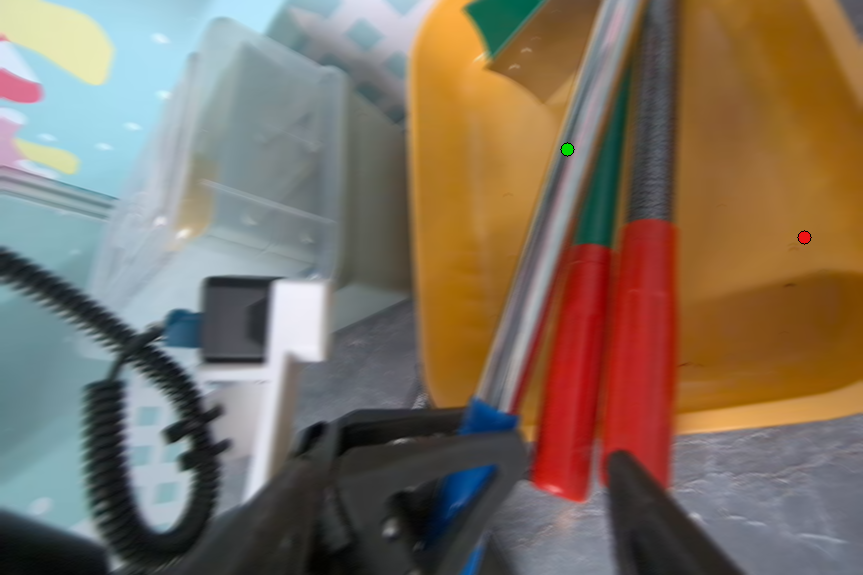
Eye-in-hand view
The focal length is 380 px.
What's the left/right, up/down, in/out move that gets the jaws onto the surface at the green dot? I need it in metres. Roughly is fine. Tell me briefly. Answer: It needs 0.05 m right, 0.05 m up and 0.13 m forward.
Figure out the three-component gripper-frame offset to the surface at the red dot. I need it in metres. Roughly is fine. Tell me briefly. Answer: Looks like 0.18 m right, 0.01 m up and 0.13 m forward.
